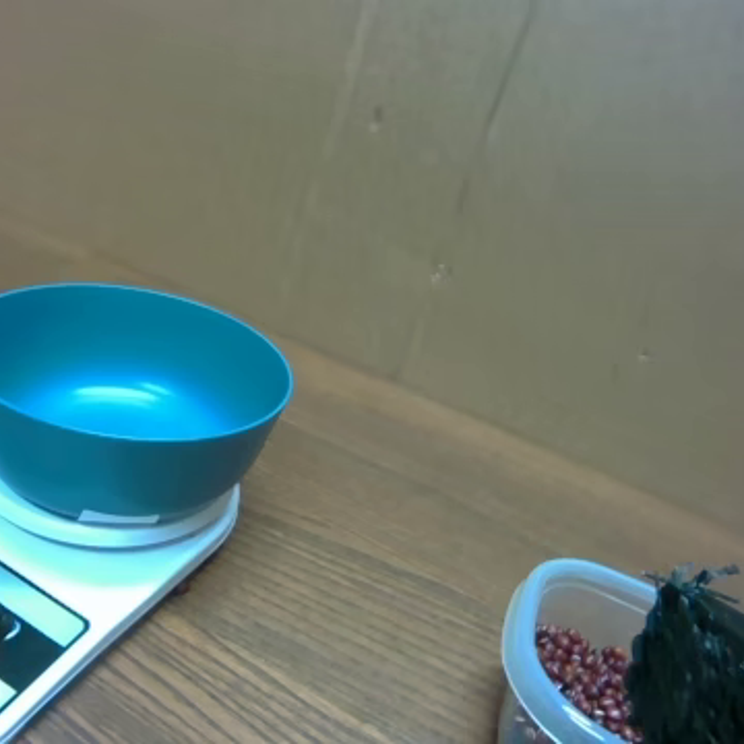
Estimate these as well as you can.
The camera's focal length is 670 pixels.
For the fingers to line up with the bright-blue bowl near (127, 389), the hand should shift 12.4cm left.
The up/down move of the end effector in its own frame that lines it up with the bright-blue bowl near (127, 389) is 11.2cm down.
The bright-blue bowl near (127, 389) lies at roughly 41.3cm from the camera.
